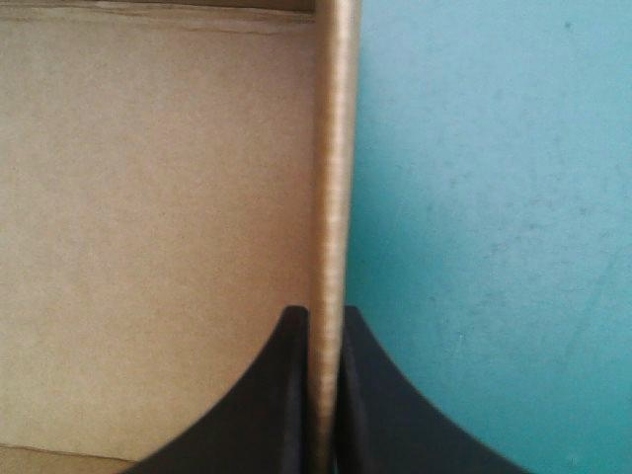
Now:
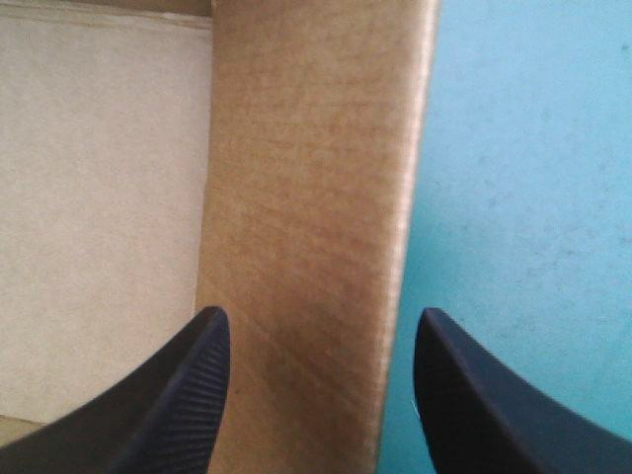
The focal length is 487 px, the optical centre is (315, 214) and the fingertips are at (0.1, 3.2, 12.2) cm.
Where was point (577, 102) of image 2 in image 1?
[528, 79]
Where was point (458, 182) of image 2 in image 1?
[418, 164]
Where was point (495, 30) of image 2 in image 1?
[444, 16]
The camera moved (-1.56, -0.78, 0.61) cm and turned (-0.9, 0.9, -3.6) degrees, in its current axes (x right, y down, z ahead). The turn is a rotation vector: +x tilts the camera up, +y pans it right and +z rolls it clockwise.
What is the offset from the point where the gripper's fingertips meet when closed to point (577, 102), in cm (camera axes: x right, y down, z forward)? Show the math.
Same point in image 1: (528, 79)
Lens distortion: small
Corrected for the turn = (528, 79) rotated by (0.9, -0.9, 3.6) degrees = (528, 85)
Shift in x = 528 − 577 = -49 px
Pixels from centre = 528 − 315 = 213 px
Depth = (focal length × move right − pixels from centre × move ahead) ÷ shift = (487 × (-1.56) − 213 × 0.61) ÷ (-49) = (-759.72 − 129.93) ÷ (-49) = -889.65 ÷ (-49) = 18.2 cm
Right of the camera = (x − centre x) × depth ÷ focal length = (577 − 315) × 18.2 ÷ 487 = 9.8 cm
Down from the camera = (y − centre y) × depth ÷ focal length = (102 − 214) × 18.2 ÷ 487 = -4.2 cm
From the fingertips = (right, down, depth) − fingertips = (9.8, -4.2, 18.2) − (0.1, 3.2, 12.2) = (9.7, -7.4, 6.0) cm
Between the fingers? no
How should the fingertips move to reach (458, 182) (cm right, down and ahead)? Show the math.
Same point in image 1: (418, 164)
Lens distortion: small
Corrected for the turn = (418, 164) rotated by (0.9, -0.9, 3.6) degrees = (413, 163)
Shift in x = 413 − 458 = -45 px
Pixels from centre = 413 − 315 = 98 px
Depth = (focal length × move right − pixels from centre × move ahead) ÷ shift = (487 × (-1.56) − 98 × 0.61) ÷ (-45) = (-759.72 − 59.78) ÷ (-45) = -819.5 ÷ (-45) = 18.2 cm
Right of the camera = (x − centre x) × depth ÷ focal length = (458 − 315) × 18.2 ÷ 487 = 5.3 cm
Down from the camera = (y − centre y) × depth ÷ focal length = (182 − 214) × 18.2 ÷ 487 = -1.2 cm
From the fingertips = (right, down, depth) − fingertips = (5.3, -1.2, 18.2) − (0.1, 3.2, 12.2) = (5.2, -4.4, 6.0) cm
Between the fingers? no
